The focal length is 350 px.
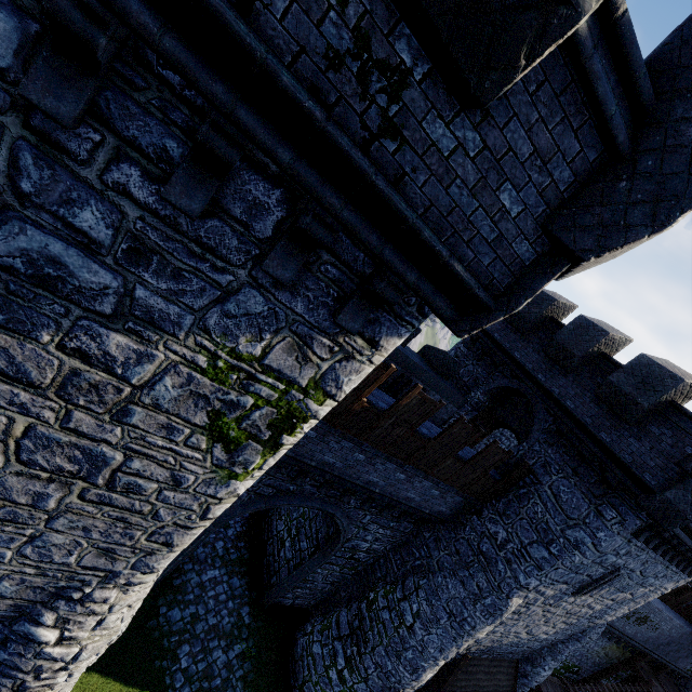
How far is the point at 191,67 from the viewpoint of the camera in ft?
7.56

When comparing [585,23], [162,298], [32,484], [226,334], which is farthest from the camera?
[32,484]

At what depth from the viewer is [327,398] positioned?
187 inches

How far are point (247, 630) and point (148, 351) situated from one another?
14.9m

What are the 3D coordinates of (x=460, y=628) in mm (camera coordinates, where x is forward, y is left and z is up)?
(11469, -3781, -9372)

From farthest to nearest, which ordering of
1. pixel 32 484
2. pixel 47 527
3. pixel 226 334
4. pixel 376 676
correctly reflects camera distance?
pixel 376 676, pixel 47 527, pixel 32 484, pixel 226 334

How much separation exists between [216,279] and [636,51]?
13.4 feet

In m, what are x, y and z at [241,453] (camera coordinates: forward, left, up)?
(5.00, 1.51, -1.55)

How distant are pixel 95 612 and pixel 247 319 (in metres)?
6.61

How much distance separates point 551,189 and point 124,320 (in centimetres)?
439

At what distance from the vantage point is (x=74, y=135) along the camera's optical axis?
270 centimetres

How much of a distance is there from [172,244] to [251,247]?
0.72 m

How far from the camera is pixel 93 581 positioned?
592 cm

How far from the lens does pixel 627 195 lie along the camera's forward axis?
3135mm

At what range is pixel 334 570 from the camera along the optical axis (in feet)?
47.8

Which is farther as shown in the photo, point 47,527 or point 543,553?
point 543,553

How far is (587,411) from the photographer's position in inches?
446

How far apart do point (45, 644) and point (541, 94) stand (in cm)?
1065

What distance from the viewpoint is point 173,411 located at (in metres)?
4.34

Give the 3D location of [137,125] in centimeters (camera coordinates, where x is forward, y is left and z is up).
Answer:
(275, 165, 175)

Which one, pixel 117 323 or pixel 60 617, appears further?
pixel 60 617

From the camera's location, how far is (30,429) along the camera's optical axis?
4066 millimetres
